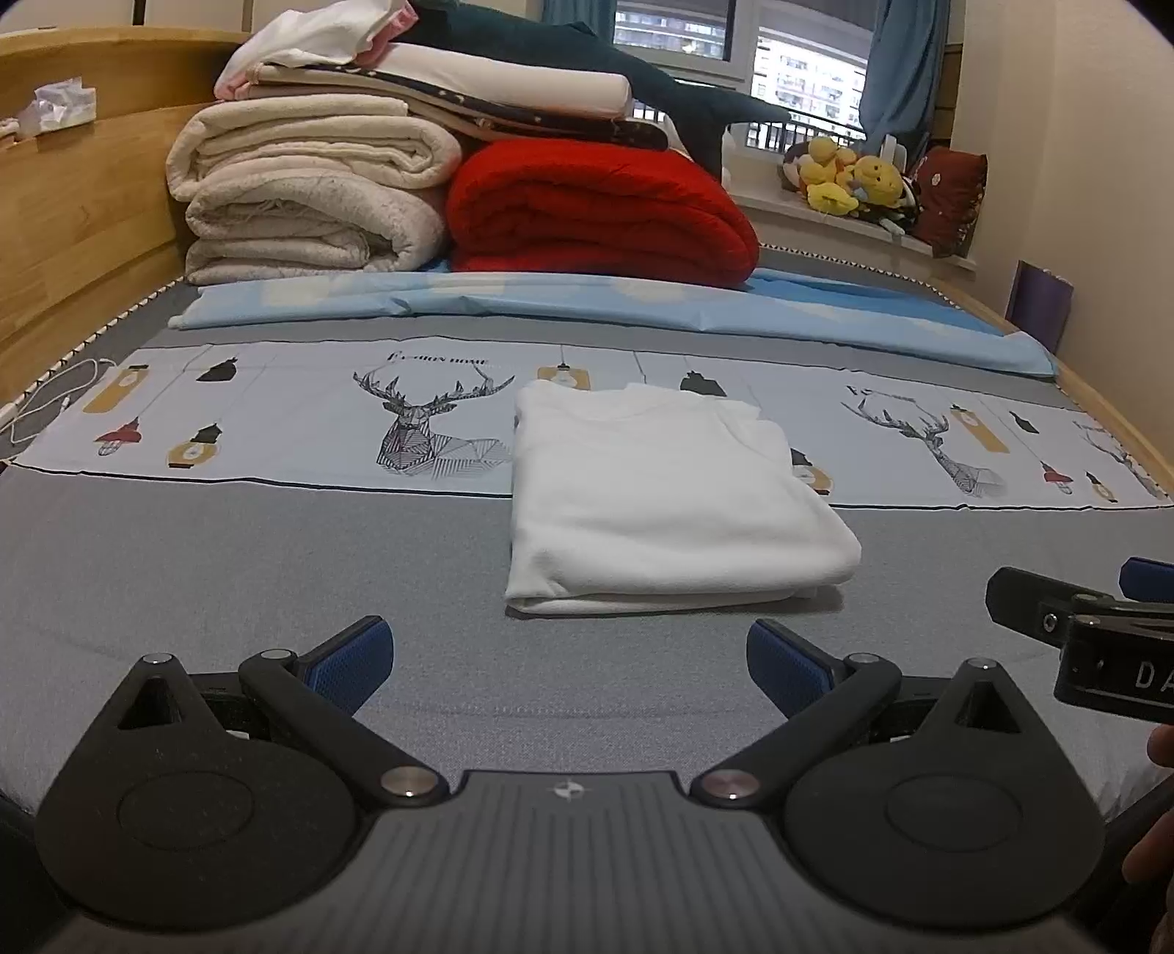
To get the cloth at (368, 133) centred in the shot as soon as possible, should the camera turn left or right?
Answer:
Left
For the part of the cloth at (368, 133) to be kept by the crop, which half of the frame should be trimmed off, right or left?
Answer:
Right
